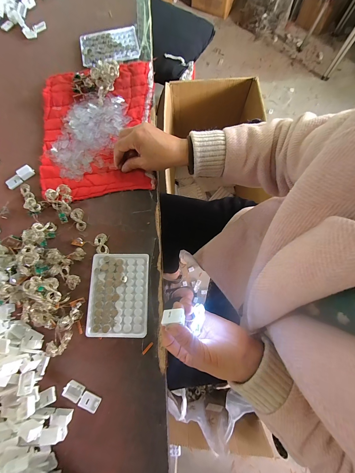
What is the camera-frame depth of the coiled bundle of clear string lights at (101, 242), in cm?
36.5
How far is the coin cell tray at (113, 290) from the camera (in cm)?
34.0
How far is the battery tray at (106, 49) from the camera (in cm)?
47.0
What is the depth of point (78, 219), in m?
0.37
